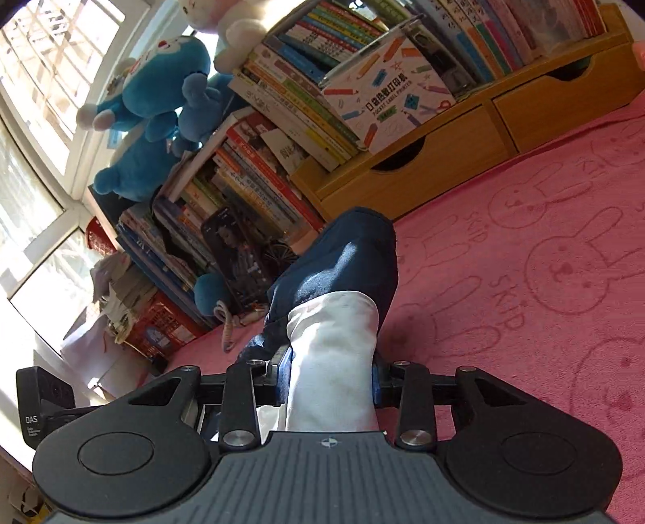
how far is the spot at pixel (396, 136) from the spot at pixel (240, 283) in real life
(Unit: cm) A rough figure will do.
31 cm
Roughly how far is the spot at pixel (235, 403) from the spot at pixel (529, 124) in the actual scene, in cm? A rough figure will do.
35 cm
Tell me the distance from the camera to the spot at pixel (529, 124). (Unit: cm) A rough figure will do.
24 cm
